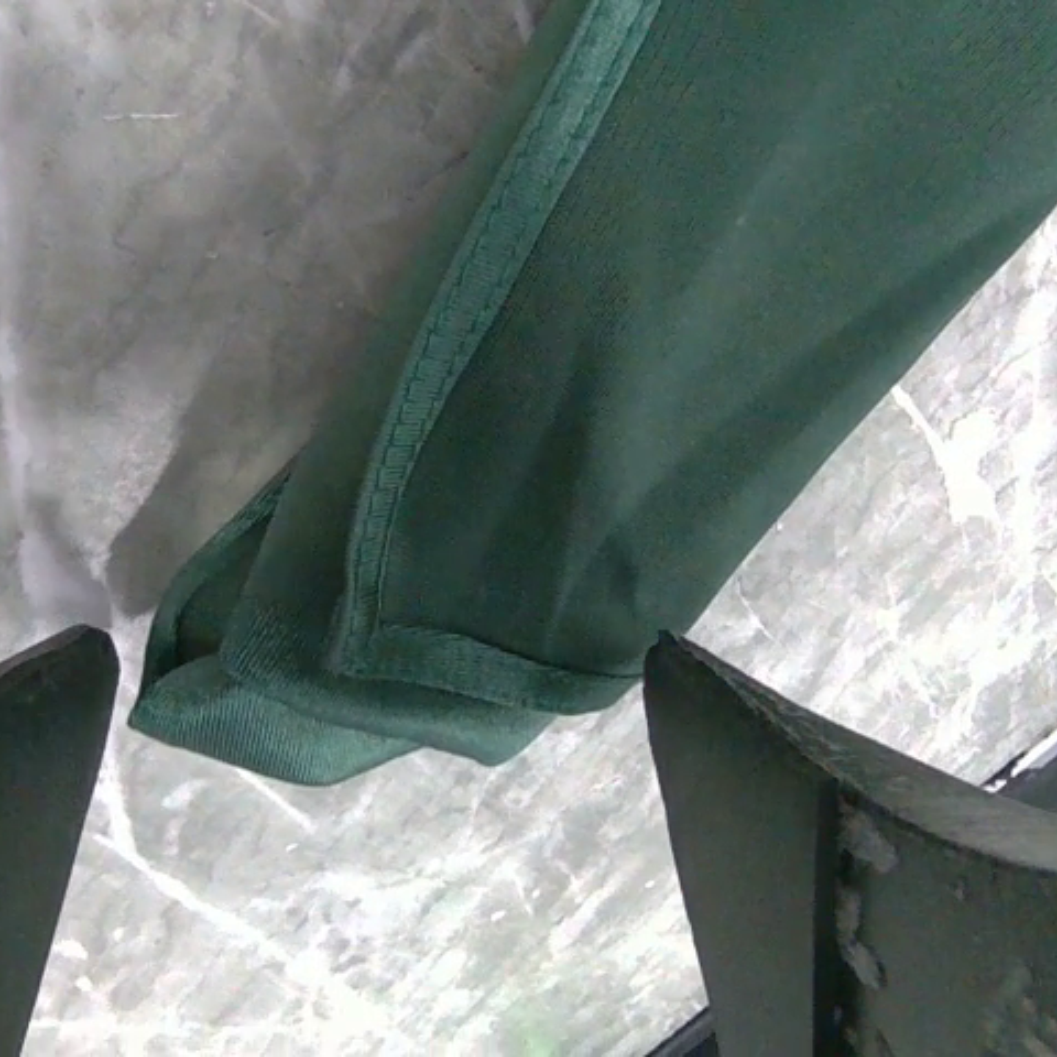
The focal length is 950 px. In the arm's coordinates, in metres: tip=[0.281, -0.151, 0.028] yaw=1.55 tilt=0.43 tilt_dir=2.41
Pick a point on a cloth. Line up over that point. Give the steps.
Cloth: at (763, 177)
Where the gripper would land: (374, 645)
Error right in the picture ≈ 0.052 m
Error up in the picture ≈ 0.068 m
Picture right, in the arm's axes = (cos(yaw), sin(yaw)) = (cos(1.55), sin(1.55)) = (0.021, 1.000)
Picture up, in the arm's axes = (-sin(yaw), cos(yaw)) = (-1.000, 0.021)
Move = error right · picture right + error up · picture up = 0.052 · (0.021, 1.000) + 0.068 · (-1.000, 0.021) = (-0.067, 0.053) m
New position = tip + move = (0.281, -0.151) + (-0.067, 0.053) = (0.214, -0.098) m
Distance to move = √((-0.067)² + 0.053²) = 0.085 m
Lined up to begin with (within 0.02 m)? 0.085 ≥ 0.02, so no
